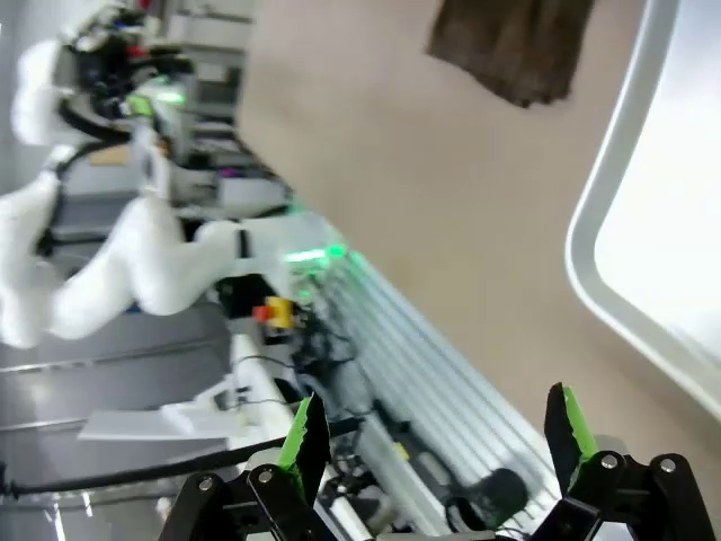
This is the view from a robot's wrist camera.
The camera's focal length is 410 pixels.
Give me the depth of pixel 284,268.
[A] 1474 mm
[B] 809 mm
[B] 809 mm
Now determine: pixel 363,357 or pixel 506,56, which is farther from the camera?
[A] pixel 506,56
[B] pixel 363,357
[B] pixel 363,357
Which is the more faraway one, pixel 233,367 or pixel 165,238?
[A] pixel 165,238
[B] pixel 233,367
[B] pixel 233,367
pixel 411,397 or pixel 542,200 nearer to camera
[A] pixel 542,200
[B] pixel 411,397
[A] pixel 542,200
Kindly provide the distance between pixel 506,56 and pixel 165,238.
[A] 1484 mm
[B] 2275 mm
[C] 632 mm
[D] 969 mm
[C] 632 mm
